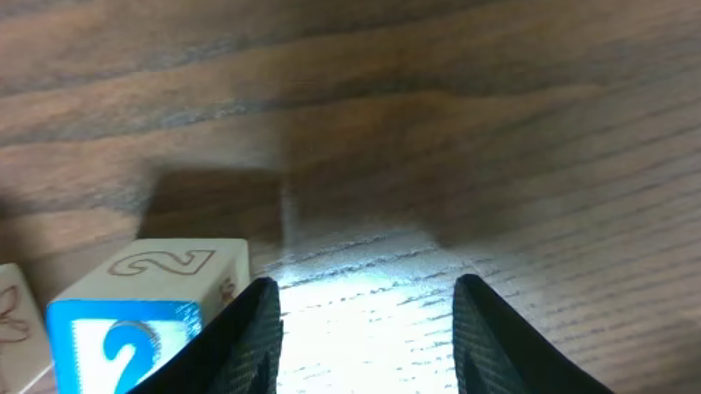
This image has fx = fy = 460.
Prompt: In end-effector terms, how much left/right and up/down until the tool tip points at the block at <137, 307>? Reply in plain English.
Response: Needs 4.1 centimeters left and 0.9 centimeters up to point at the block at <137, 307>.

